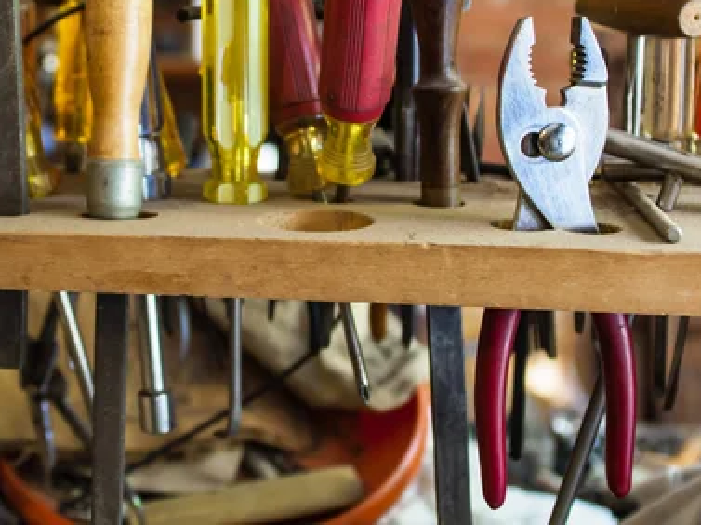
What's the distance from my viewpoint to the screwdriver at (233, 114)?
a. 25.5 inches
b. 204.1 inches
c. 51.1 inches
d. 102.1 inches
a
What is the depth value of the wooden handle tool at (436, 15)?
a. 24.1 inches
b. 50.8 inches
a
From the image, estimate how long the pliers really is.
a. 7.5 inches
b. 14.7 inches
a
